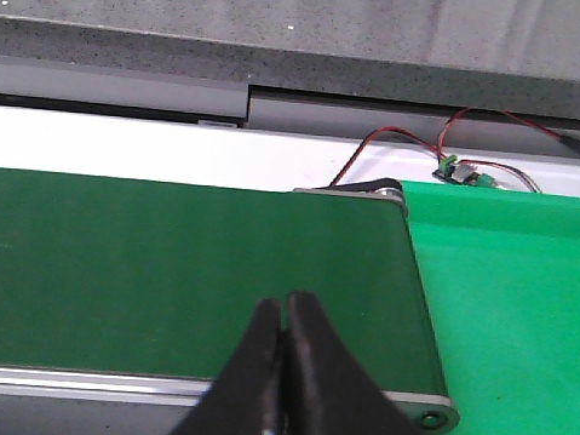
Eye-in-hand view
The estimated depth of pixel <224, 361> from the camera is 298 millimetres.
Between pixel <459, 325> and pixel <478, 132>, the greater distance from the camera belongs to pixel <478, 132>.
From the viewpoint of this photo, pixel <497, 63> is 545 millimetres away.
Depth comparison of pixel <292, 379> and pixel <61, 153>: the farther is pixel <61, 153>.
The straight-line distance between pixel <405, 268> and pixel <61, 153> is 328 millimetres.
